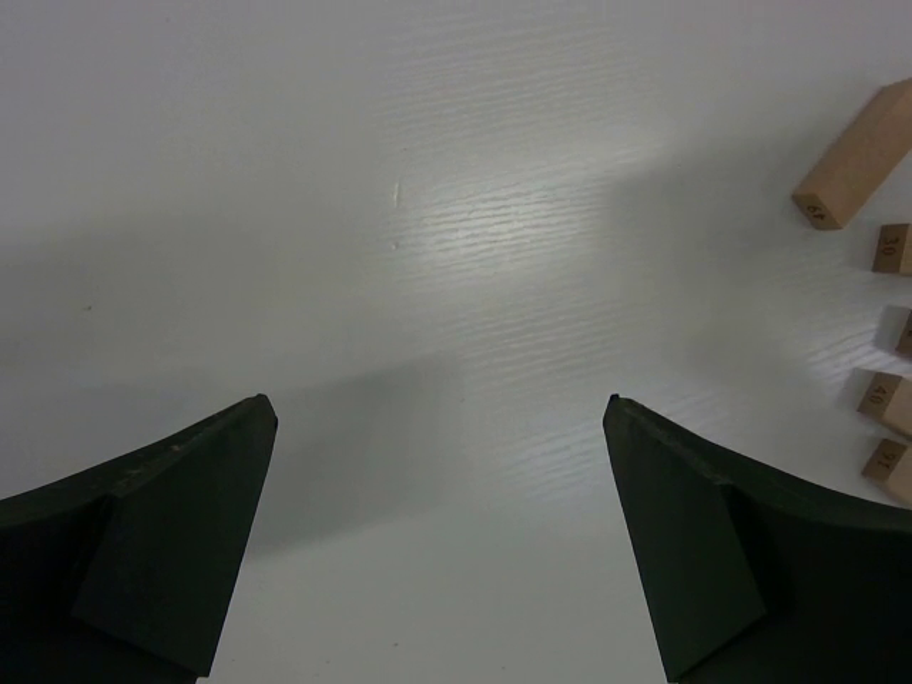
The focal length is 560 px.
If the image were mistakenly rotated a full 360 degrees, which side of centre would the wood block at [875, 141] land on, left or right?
right
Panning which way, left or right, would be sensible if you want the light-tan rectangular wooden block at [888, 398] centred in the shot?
right
